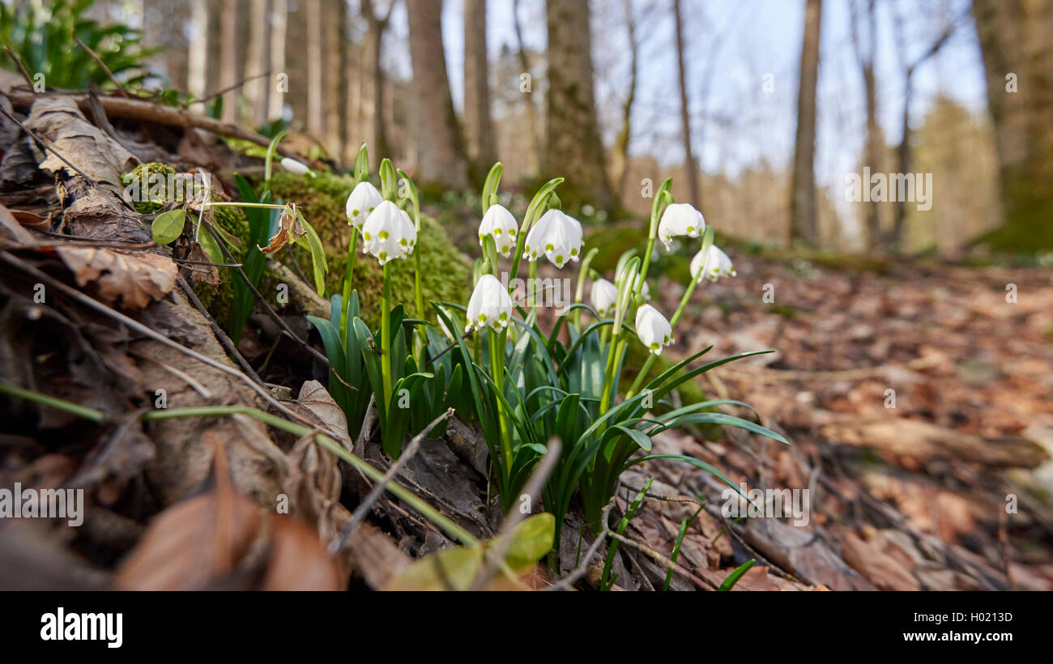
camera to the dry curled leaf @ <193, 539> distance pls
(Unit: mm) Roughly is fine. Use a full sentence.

Seen from the camera, the dry curled leaf @ <193, 539> lies at a depth of 204 mm.

